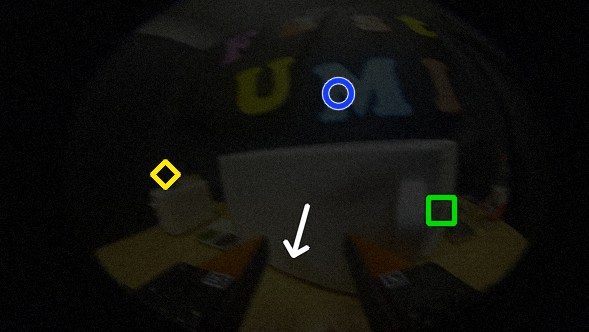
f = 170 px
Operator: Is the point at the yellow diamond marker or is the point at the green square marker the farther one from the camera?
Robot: The point at the yellow diamond marker.
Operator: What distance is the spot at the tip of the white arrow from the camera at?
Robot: 7.9 inches.
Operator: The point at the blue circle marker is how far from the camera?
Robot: 21.3 inches.
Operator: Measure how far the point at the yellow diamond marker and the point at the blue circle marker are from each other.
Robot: 39.0 inches.
